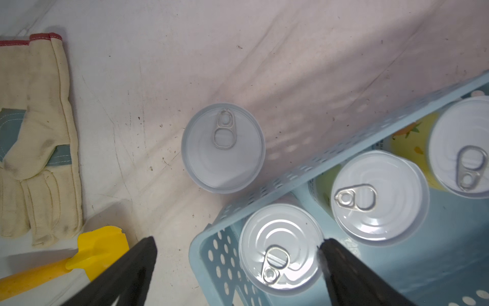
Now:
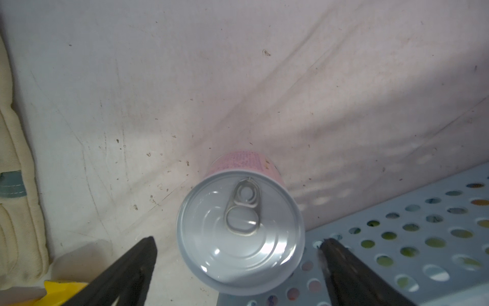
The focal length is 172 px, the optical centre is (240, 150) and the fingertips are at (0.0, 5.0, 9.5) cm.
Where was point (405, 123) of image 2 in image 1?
[342, 83]
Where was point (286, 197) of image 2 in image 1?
[253, 122]
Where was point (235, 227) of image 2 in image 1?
[220, 144]
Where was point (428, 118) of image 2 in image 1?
[357, 78]
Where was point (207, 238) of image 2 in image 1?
[203, 155]
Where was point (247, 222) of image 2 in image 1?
[227, 140]
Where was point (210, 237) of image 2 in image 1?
[205, 155]
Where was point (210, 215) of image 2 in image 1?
[203, 138]
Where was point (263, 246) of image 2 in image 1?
[239, 157]
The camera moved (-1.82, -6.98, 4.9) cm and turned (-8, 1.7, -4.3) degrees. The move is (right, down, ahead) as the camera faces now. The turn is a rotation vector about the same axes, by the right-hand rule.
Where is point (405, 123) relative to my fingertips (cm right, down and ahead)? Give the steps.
Same point in image 1: (342, 83)
Lens distortion: small, but non-square pixels can throw off triangulation
Estimated depth ≈ 14.2 cm
Right of the camera ≈ 13.7 cm
Down from the camera ≈ -2.1 cm
Offset = (right, down, depth) − fingertips = (13.7, -2.1, 14.2) − (0.0, 5.0, 9.5) = (13.7, -7.1, 4.7) cm
Would the fingertips close on that exact spot? no
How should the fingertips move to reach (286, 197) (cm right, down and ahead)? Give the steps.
Same point in image 1: (253, 122)
Lens distortion: small
Without the rotation = (253, 122) rotated by (8, -1.7, 4.3) degrees = (251, 98)
Parallax in y = 98 − 197 = -99 px
Pixels from centre = 98 − 150 = -52 px
Depth = (focal length × move down − pixels from centre × move ahead) ÷ parallax = (172 × (-6.98) − (-52) × 4.9) ÷ (-99) = (-1200.56 − (-254.8)) ÷ (-99) = -945.76 ÷ (-99) = 9.6 cm
Right of the camera ≈ 2.6 cm
Down from the camera ≈ 2.4 cm
Offset = (right, down, depth) − fingertips = (2.6, 2.4, 9.6) − (0.0, 5.0, 9.5) = (2.6, -2.6, 0.1) cm
Would the fingertips close on that exact spot? no
